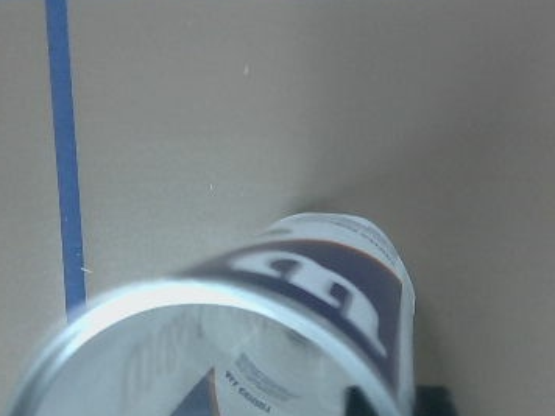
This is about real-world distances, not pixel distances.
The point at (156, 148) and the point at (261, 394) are 15.9cm apart.
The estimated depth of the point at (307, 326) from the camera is 14.1cm.
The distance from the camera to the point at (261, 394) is 21.1cm.
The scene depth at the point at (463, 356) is 32.1cm.
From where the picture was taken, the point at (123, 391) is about 19.2cm away.
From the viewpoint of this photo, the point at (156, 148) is 33.9cm away.
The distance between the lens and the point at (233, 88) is 33.2cm.
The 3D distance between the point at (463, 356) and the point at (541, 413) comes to 4.4cm.
